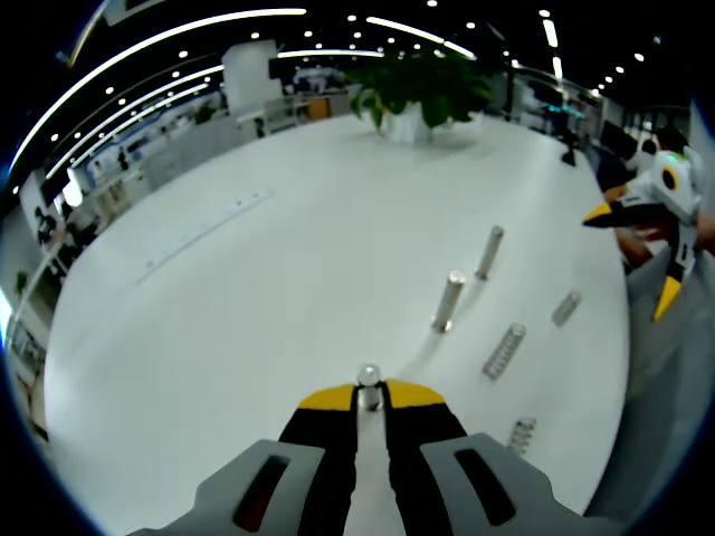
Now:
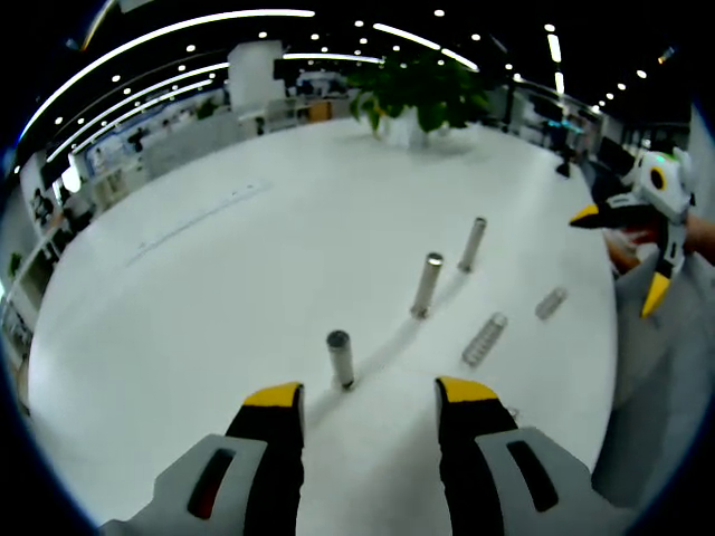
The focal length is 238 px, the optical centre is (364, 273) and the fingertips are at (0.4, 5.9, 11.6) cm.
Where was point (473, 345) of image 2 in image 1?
[494, 358]
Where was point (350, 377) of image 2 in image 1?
[377, 399]
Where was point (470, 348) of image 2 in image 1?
[491, 361]
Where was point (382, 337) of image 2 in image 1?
[405, 354]
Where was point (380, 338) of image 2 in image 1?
[403, 355]
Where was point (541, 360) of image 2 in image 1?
[557, 367]
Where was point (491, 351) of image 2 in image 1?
[510, 362]
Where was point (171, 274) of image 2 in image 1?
[182, 292]
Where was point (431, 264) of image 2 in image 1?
[453, 282]
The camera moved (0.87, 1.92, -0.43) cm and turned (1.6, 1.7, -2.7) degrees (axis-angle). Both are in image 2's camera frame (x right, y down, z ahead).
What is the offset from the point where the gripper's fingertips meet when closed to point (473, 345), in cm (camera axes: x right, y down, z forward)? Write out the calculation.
Same point in image 1: (494, 358)
Lens distortion: too large to triangulate
Depth ≈ 15.9 cm
Right of the camera ≈ 8.2 cm
Down from the camera ≈ 5.4 cm
From the fingertips = (right, down, depth) - fingertips = (8.2, 5.4, 15.9) - (0.4, 5.9, 11.6) = (7.8, -0.5, 4.3) cm
Is that point where the fingertips would close? no
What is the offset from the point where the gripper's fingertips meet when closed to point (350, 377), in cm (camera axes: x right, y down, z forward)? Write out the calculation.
Same point in image 1: (377, 399)
Lens distortion: too large to triangulate
Depth ≈ 13.6 cm
Right of the camera ≈ -0.9 cm
Down from the camera ≈ 6.4 cm
From the fingertips = (right, down, depth) - fingertips = (-0.9, 6.4, 13.6) - (0.4, 5.9, 11.6) = (-1.3, 0.5, 2.0) cm
Is that point where the fingertips would close? no
